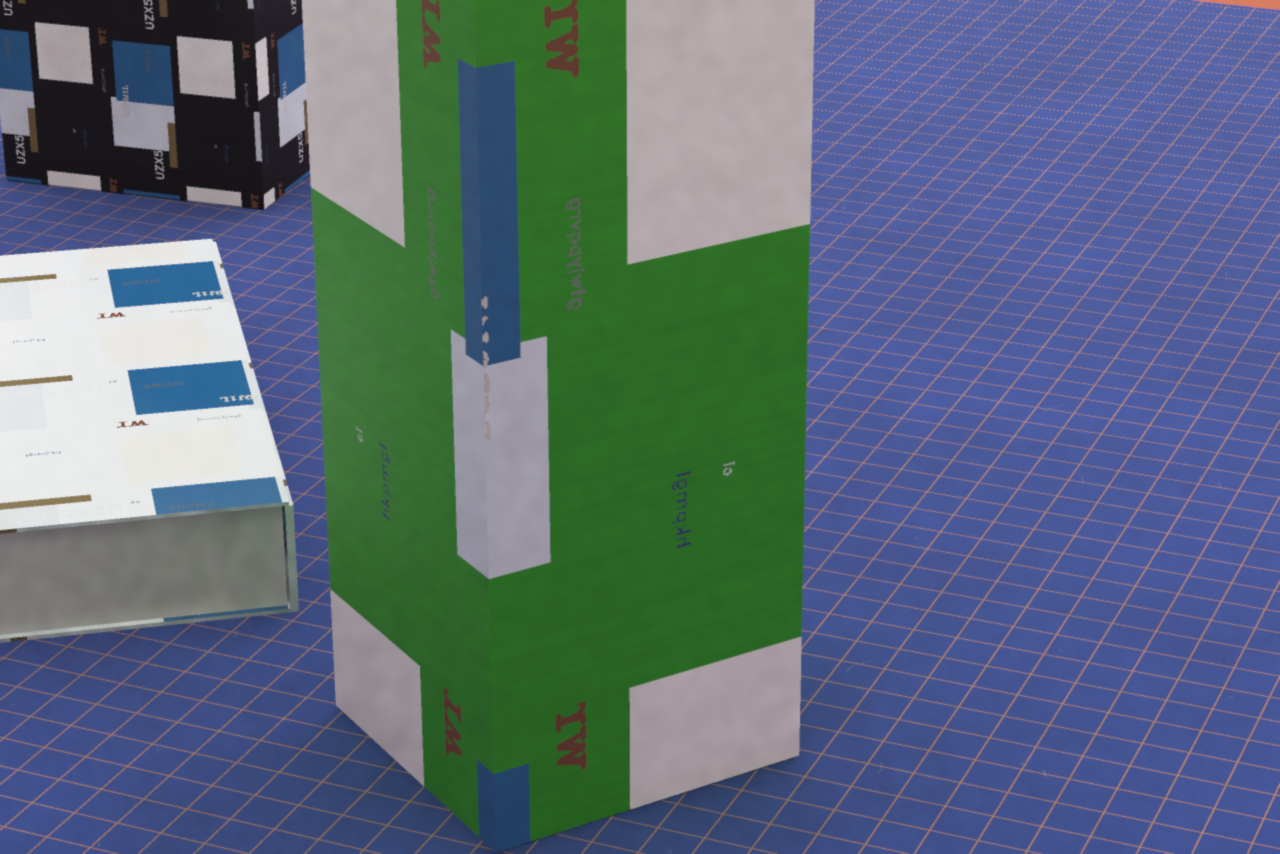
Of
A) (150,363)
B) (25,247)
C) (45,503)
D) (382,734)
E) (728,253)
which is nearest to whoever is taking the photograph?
(728,253)

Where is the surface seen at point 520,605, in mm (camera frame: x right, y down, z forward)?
(-24, 36, 627)

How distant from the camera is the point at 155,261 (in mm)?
881

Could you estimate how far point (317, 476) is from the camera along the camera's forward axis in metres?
0.819

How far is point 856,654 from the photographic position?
727mm

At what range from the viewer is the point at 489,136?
58.5 cm

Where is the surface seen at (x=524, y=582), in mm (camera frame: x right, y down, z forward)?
(-23, 31, 626)

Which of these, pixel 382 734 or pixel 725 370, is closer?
pixel 725 370

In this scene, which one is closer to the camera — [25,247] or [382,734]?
[382,734]

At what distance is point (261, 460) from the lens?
757 mm

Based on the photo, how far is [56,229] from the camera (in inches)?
38.96

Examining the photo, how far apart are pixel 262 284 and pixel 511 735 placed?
337 mm

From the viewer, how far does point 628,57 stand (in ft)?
1.952

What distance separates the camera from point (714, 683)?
663mm

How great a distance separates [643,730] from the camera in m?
0.657

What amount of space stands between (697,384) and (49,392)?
23.1 cm

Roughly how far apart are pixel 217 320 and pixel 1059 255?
0.903 feet

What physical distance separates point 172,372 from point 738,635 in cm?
21.2

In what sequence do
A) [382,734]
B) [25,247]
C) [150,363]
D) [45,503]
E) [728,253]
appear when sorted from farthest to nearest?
[25,247] → [150,363] → [45,503] → [382,734] → [728,253]

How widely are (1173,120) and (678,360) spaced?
501 millimetres

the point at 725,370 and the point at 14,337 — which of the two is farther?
the point at 14,337

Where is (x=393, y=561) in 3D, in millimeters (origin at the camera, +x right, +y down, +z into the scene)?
(-52, 28, 659)

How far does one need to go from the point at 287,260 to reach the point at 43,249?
78mm
